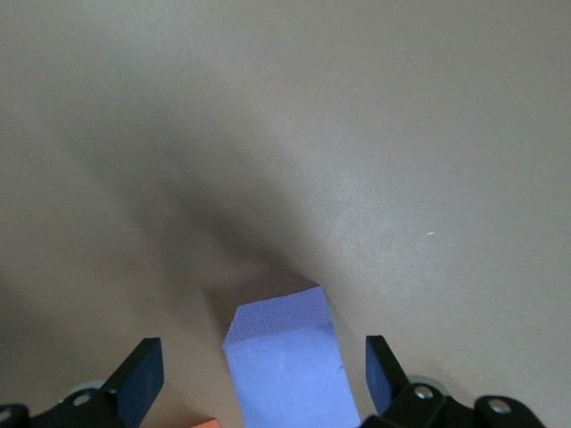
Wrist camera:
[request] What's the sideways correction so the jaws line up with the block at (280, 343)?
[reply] Right: 0.7 centimeters.
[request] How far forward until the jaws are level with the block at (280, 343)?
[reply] 1.0 centimeters.
